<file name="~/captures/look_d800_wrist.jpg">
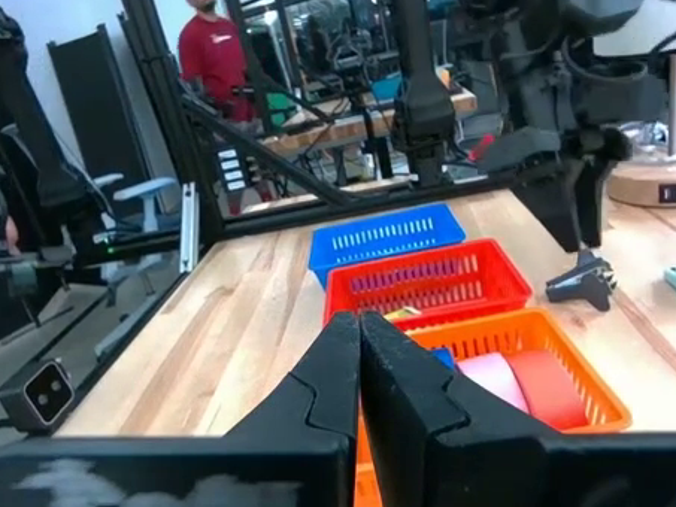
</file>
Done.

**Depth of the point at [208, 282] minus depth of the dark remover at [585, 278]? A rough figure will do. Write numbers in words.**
Twenty-five centimetres

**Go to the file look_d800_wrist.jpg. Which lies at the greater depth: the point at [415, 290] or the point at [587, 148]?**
The point at [415, 290]

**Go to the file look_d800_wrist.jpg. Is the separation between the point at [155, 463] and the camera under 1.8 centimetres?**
No

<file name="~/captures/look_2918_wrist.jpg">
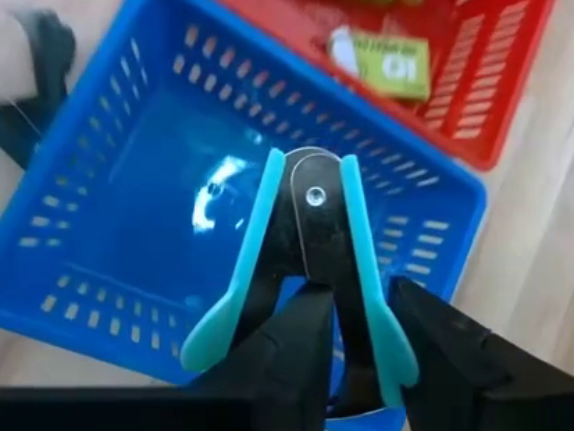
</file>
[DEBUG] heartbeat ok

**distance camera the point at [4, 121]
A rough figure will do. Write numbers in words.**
Nineteen centimetres

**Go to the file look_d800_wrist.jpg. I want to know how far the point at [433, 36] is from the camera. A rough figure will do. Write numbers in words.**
Seventy centimetres

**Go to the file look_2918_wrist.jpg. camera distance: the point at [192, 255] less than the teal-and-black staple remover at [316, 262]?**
No

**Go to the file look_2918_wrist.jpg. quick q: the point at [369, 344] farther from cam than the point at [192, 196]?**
No

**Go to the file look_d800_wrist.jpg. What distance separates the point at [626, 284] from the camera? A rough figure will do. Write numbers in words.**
Forty-three centimetres

